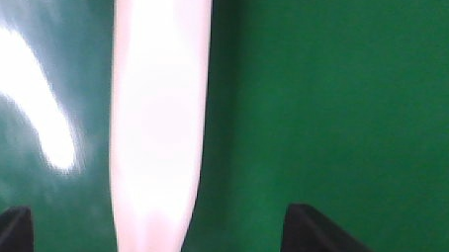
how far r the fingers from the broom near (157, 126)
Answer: Measured at the fingertips, my distance to the broom near (157, 126) is 0.079 m.
